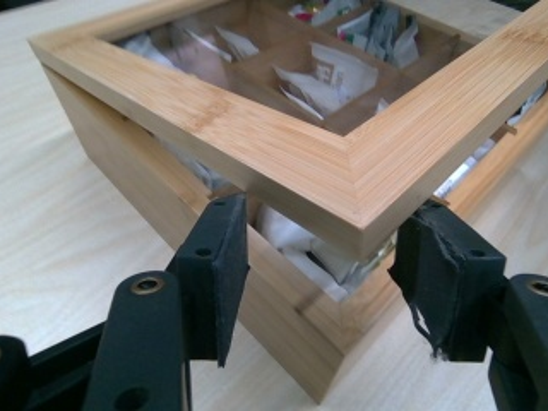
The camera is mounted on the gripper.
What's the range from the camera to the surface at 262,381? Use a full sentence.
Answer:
The surface at 262,381 sits 18.1 cm from the camera.
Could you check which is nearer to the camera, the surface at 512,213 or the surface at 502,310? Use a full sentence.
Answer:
Looking at the surface at 512,213 and the surface at 502,310, what sits nearer the lens is the surface at 502,310.
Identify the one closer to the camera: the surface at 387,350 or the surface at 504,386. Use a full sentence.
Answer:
In this photo, of the surface at 387,350 and the surface at 504,386, the one closer to the camera is the surface at 504,386.
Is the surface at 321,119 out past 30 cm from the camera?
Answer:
no
